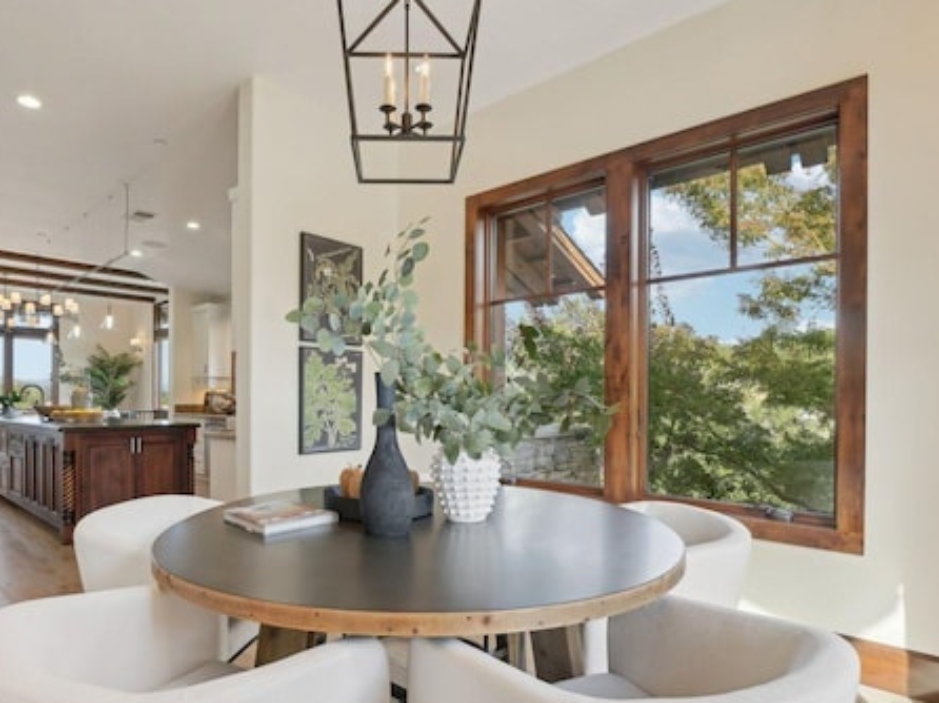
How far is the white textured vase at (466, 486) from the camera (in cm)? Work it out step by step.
Edges: (465, 452), (465, 523)
True size ≈ 19.1 cm
Apparent size = 523 − 452 = 71 px
Focal length ≈ 590 px
Depth = focal length × true size ÷ apparent size = 590 × 19.1 ÷ 71 = 158.7 cm
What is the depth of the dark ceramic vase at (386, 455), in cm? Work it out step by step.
Edges: (381, 374), (381, 538)
True size ≈ 40.1 cm
Apparent size = 538 − 374 = 164 px
Depth = focal length × true size ÷ apparent size = 590 × 40.1 ÷ 164 = 144.3 cm
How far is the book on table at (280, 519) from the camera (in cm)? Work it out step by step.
Edges: (228, 524), (334, 512)
True size ≈ 27.8 cm
Apparent size = √((334 − 228)² + (524 − 512)²) = 107 px
Depth = focal length × true size ÷ apparent size = 590 × 27.8 ÷ 107 = 153.3 cm
